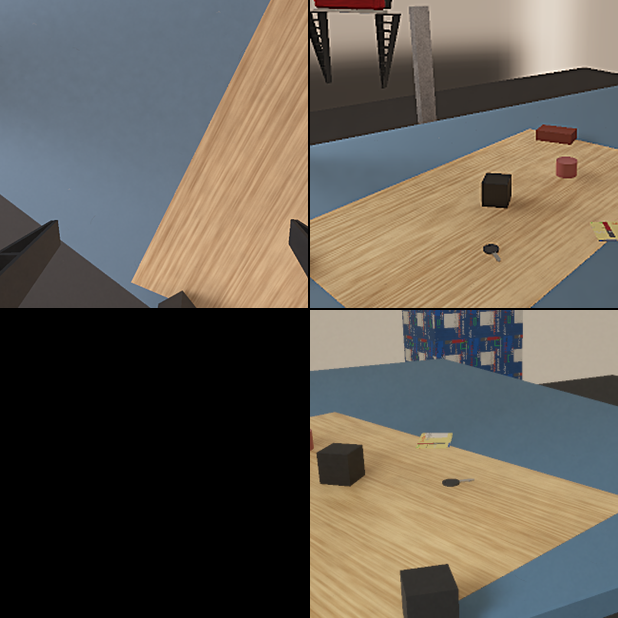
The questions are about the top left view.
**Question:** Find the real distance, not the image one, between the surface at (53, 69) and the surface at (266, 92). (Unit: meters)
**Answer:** Approx. 0.230 m

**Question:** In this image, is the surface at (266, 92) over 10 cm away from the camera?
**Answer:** Yes

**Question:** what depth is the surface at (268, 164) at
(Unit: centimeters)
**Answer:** Approx. 32.3 cm

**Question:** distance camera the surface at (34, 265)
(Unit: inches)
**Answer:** Approx. 4.7 in

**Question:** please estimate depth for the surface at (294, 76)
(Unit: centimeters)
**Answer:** Approx. 29.5 cm

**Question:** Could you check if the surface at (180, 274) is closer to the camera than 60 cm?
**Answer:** Yes

